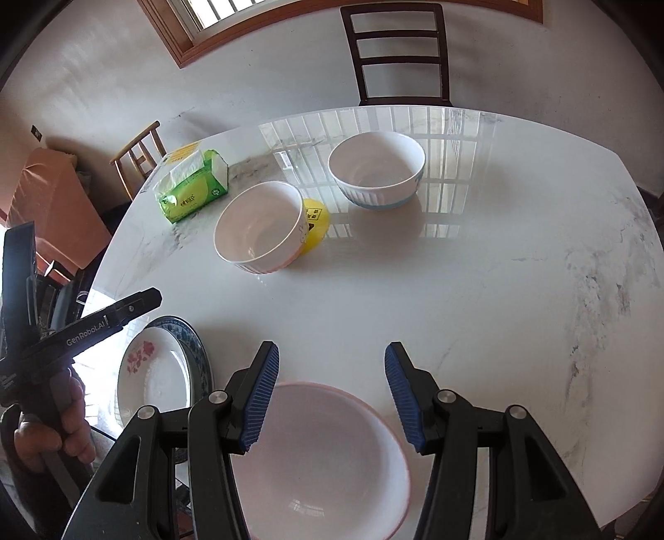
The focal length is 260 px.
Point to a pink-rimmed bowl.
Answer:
(328, 457)

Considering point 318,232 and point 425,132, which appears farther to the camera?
point 425,132

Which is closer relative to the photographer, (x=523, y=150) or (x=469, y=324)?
(x=469, y=324)

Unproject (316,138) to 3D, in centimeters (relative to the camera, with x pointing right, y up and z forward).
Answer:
(-2.6, 26.8, 42.3)

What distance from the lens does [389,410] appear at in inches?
8.41

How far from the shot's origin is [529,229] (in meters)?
0.25

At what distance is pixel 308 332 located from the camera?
268 millimetres

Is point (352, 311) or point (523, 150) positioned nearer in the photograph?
point (352, 311)

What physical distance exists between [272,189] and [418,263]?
0.644 ft

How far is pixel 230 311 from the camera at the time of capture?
0.31 m

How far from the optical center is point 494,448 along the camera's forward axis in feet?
0.19

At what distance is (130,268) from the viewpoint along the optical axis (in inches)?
16.77

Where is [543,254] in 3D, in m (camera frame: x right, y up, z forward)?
(0.256, 0.033, 0.228)

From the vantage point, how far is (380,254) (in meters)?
0.29

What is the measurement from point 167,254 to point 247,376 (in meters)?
0.42

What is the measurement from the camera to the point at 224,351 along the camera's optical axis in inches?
11.16

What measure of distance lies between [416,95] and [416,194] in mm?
858

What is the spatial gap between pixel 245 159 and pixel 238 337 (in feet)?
1.19
